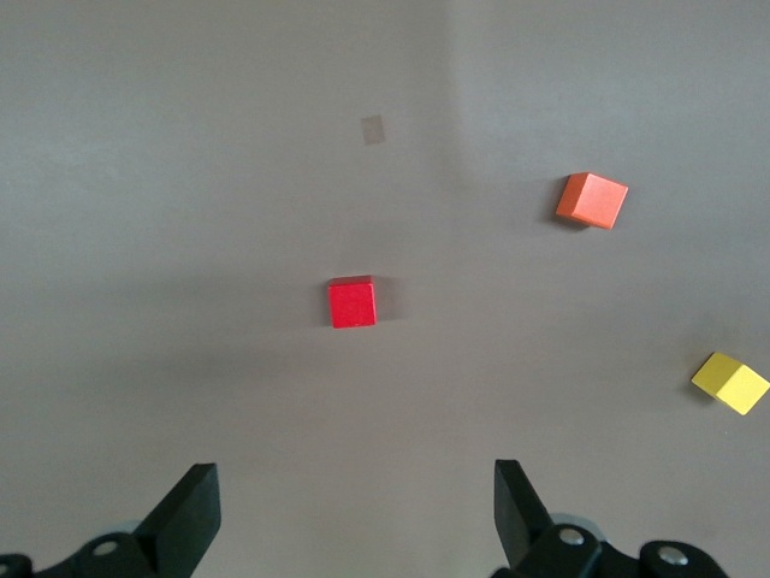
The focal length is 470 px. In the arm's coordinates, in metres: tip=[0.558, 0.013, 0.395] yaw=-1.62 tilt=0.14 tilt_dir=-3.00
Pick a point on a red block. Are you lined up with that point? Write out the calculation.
Red block: at (351, 294)
Where the gripper would land: (371, 272)
Offset right in the image ≈ -0.021 m
Offset up in the image ≈ -0.017 m
Image right, in the arm's axes = (cos(yaw), sin(yaw)) = (cos(-1.62), sin(-1.62)) = (-0.049, -0.999)
Image up, in the arm's axes = (-sin(yaw), cos(yaw)) = (0.999, -0.049)
Move = offset right · image right + offset up · image up = -0.021 · (-0.049, -0.999) + (-0.017) · (0.999, -0.049) = (-0.016, 0.022) m
Goal = tip + move = (0.558, 0.013) + (-0.016, 0.022) = (0.542, 0.035) m
Length of the move = √((-0.016)² + 0.022²) = 0.027 m
Lined up (within 0.02 m)? 0.027 ≥ 0.02, so no
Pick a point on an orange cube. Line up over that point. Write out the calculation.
Orange cube: at (592, 199)
Where the gripper would land: (371, 272)
Offset right in the image ≈ 0.240 m
Offset up in the image ≈ 0.081 m
Image right, in the arm's axes = (cos(yaw), sin(yaw)) = (cos(-1.62), sin(-1.62)) = (-0.049, -0.999)
Image up, in the arm's axes = (-sin(yaw), cos(yaw)) = (0.999, -0.049)
Move = offset right · image right + offset up · image up = 0.240 · (-0.049, -0.999) + 0.081 · (0.999, -0.049) = (0.069, -0.244) m
Goal = tip + move = (0.558, 0.013) + (0.069, -0.244) = (0.627, -0.231) m
Length of the move = √(0.069² + (-0.244)²) = 0.254 m
Lined up already (within 0.02 m)? 0.254 ≥ 0.02, so no
